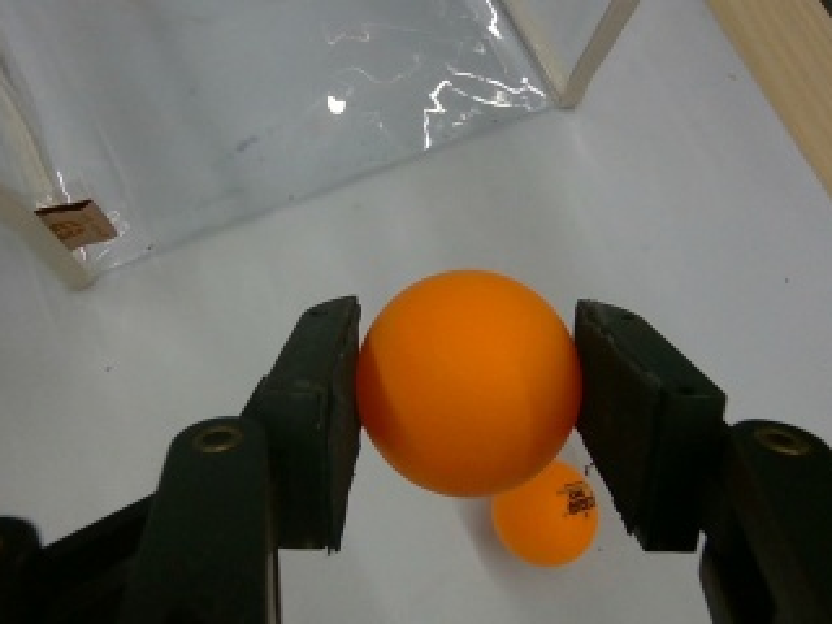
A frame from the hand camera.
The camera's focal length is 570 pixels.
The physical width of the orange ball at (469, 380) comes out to 3.5 cm.
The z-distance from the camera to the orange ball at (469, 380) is 8.0 cm.
